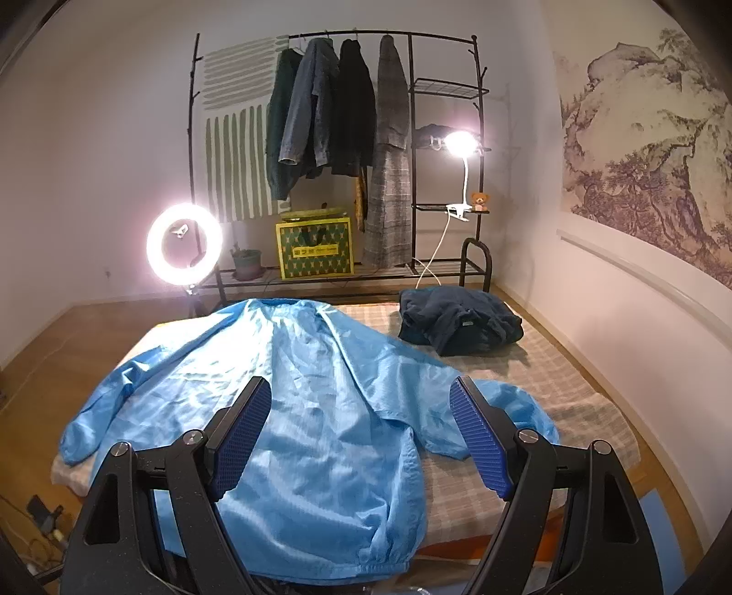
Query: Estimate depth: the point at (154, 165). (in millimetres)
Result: 1201
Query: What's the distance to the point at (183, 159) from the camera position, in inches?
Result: 47.4
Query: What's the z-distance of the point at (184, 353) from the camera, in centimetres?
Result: 55.8
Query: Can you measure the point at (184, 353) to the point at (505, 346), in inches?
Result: 29.1
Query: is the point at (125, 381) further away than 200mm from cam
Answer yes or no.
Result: yes
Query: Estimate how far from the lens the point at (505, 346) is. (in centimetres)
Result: 57.2
